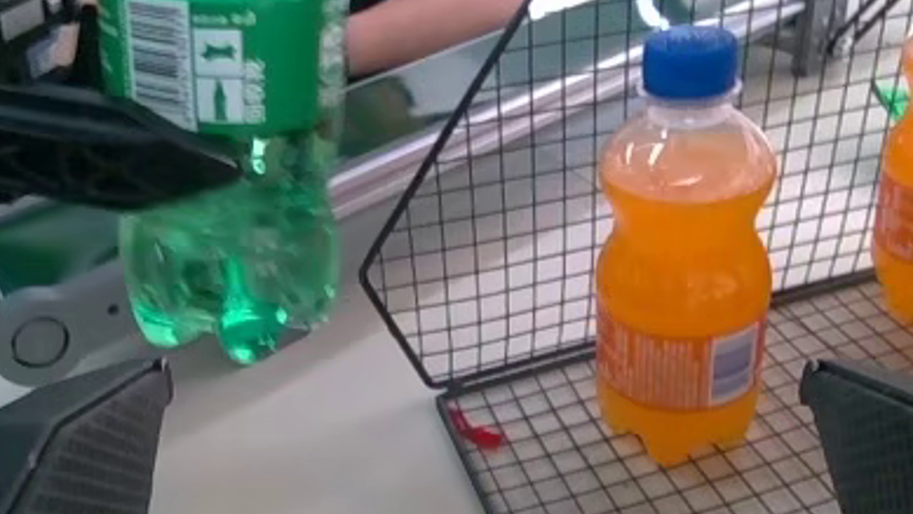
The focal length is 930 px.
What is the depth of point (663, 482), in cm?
35.0
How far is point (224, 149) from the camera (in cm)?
24.4
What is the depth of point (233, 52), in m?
0.23
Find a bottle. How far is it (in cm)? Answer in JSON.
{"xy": [688, 170], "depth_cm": 29.6}
